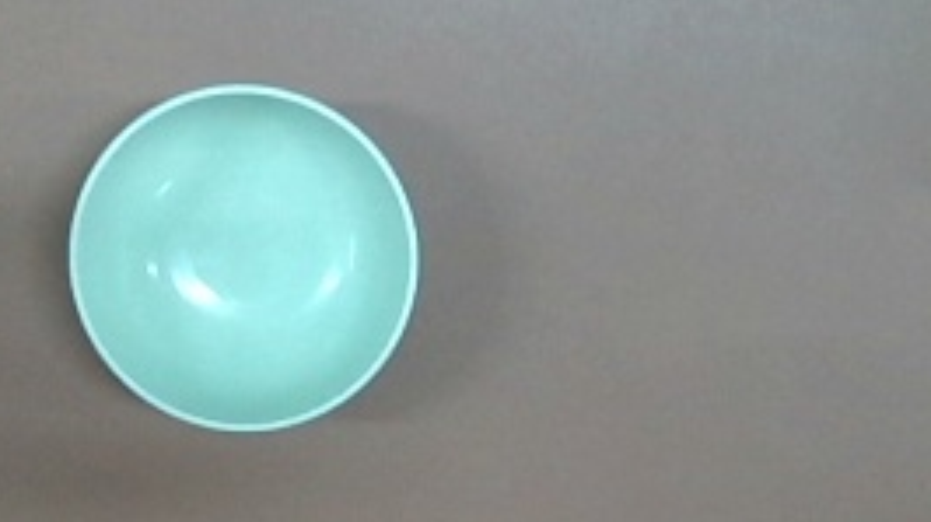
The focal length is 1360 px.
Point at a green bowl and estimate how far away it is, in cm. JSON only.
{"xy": [246, 261], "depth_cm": 56.8}
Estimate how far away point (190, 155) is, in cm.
54.9
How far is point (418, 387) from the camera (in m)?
0.59
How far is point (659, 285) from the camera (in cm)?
57.1
